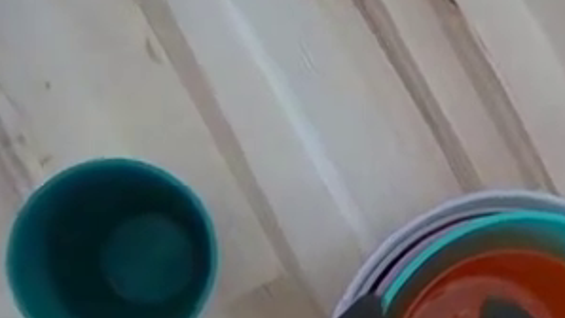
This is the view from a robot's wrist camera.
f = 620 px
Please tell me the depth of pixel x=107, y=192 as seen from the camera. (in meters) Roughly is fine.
0.30m
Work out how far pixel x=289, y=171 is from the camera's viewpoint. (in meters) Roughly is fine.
0.37m
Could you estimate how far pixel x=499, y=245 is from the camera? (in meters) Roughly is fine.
0.27m
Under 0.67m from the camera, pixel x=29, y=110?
yes
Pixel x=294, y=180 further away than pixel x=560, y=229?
yes
